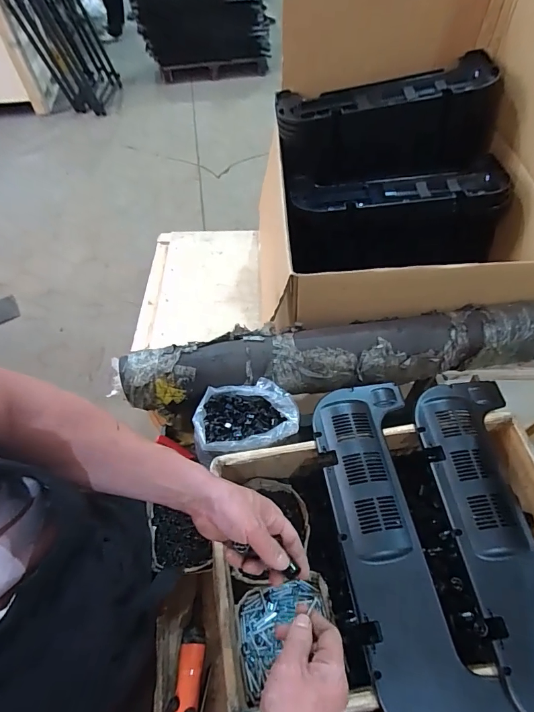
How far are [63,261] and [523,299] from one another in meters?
2.292

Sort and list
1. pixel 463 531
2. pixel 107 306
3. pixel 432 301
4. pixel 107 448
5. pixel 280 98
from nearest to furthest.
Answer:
pixel 107 448, pixel 463 531, pixel 432 301, pixel 280 98, pixel 107 306

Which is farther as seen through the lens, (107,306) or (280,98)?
(107,306)

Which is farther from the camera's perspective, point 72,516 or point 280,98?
point 280,98

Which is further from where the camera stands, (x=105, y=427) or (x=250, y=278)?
(x=250, y=278)

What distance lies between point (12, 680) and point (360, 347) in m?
0.641

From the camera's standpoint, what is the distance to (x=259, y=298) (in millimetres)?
1102

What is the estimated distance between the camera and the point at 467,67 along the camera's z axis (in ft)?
3.105

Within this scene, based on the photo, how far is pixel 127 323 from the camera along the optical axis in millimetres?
2002

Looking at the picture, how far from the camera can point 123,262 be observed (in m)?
2.245

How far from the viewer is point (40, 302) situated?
6.921 ft

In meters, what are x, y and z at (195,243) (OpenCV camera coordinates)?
(-0.219, -0.341, 1.247)

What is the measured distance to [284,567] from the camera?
48.0 centimetres

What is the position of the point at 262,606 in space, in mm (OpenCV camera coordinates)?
(-7, 404, 620)

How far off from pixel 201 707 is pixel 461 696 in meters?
0.398

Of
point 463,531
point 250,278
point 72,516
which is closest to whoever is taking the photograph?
point 72,516

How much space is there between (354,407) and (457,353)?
0.261m

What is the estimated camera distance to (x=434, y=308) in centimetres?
79.6

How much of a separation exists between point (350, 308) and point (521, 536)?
468 millimetres

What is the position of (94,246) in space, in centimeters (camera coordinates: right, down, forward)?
(-100.4, -63.1, 238.7)

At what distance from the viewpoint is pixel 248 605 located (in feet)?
2.024

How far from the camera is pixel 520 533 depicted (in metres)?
0.548

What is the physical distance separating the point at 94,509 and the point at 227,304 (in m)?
0.714
